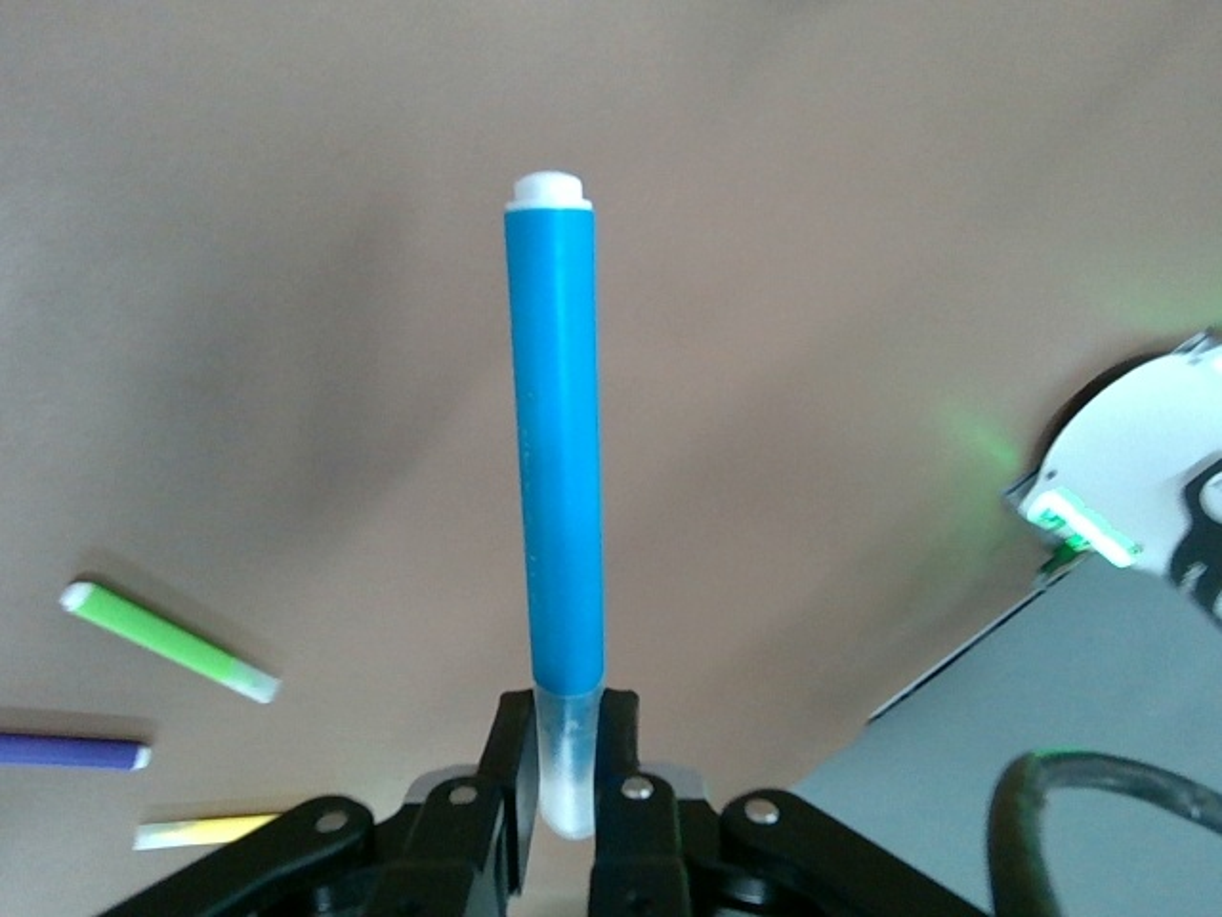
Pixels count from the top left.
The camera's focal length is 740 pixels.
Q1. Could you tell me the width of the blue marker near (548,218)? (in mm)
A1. 15mm

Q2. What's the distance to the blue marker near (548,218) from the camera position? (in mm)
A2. 118mm

